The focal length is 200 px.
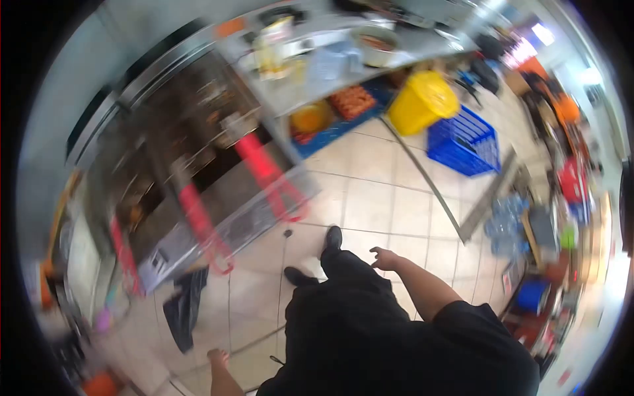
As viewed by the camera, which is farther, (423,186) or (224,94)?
(423,186)

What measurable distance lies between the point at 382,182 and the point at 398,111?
59.5cm

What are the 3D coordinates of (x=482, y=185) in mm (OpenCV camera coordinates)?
(1741, -228, 1789)

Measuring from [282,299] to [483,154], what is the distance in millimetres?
2313

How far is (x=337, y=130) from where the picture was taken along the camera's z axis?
1.506 meters

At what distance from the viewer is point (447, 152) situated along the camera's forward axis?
165.2 cm

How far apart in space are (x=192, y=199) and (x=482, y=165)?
2.273 metres

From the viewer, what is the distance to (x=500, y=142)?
1.883 metres

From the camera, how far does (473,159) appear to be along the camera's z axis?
1549mm

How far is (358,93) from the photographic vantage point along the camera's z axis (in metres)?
1.365

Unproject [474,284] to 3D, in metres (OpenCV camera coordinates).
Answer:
(1.574, 0.834, 1.626)

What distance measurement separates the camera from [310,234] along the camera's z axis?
4.841 feet

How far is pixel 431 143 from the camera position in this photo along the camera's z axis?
1.688 meters

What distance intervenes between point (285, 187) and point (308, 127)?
995 mm

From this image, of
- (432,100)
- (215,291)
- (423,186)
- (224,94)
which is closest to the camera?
(224,94)

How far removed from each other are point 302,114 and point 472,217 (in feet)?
6.242

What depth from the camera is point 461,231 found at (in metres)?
1.694

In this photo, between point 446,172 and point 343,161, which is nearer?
point 343,161

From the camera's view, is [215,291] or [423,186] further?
[423,186]

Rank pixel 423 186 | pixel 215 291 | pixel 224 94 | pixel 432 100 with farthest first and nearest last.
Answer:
1. pixel 423 186
2. pixel 215 291
3. pixel 432 100
4. pixel 224 94

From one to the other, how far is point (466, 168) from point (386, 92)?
109.8 centimetres

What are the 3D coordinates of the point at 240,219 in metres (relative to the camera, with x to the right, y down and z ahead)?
(-0.267, 0.042, 0.586)

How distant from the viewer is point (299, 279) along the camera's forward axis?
144.7cm
